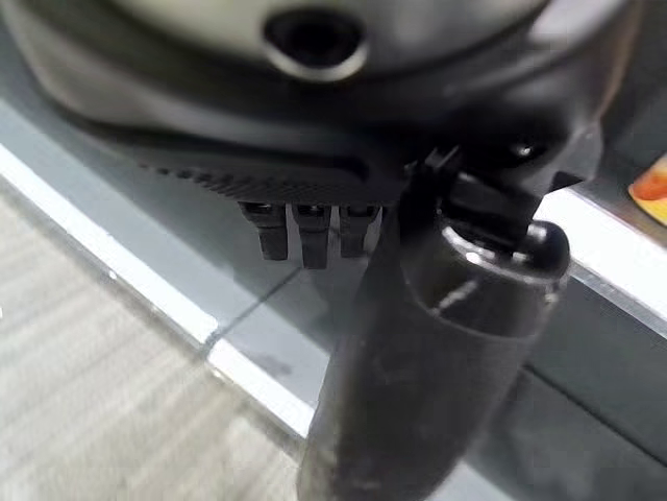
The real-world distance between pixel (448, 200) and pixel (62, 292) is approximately 29 inches.
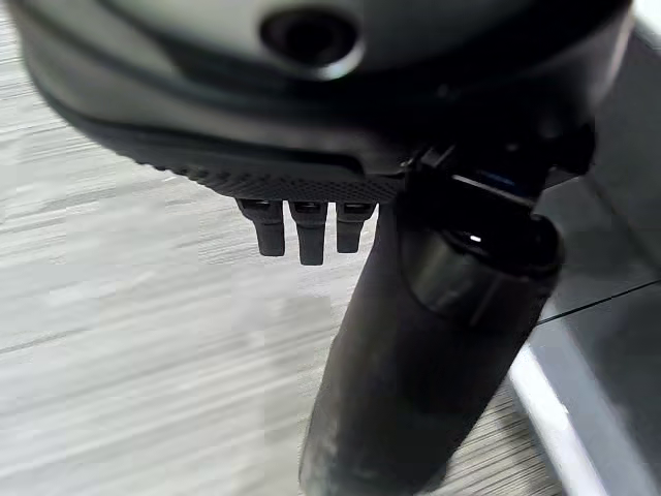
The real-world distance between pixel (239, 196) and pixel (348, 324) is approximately 2 inches.
